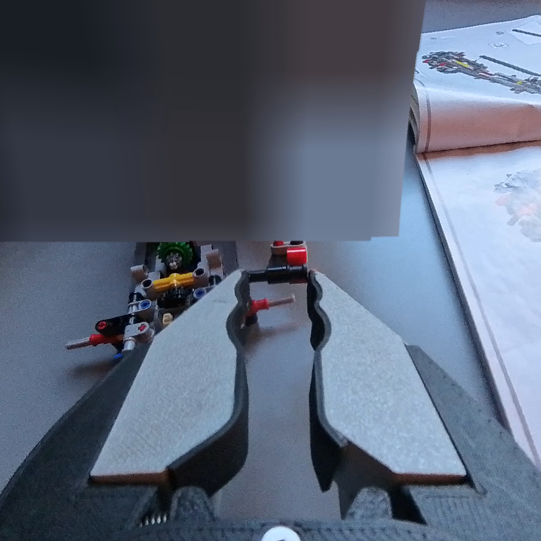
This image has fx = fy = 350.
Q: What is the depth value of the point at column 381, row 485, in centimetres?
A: 5.9 cm
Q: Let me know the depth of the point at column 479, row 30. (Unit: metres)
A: 0.446 m
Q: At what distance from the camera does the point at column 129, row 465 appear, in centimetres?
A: 6.1 cm
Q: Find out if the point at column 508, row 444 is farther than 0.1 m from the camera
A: nope
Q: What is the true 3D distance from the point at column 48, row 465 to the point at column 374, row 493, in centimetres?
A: 5.9 cm
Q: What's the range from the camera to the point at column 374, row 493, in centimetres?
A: 5.5 cm
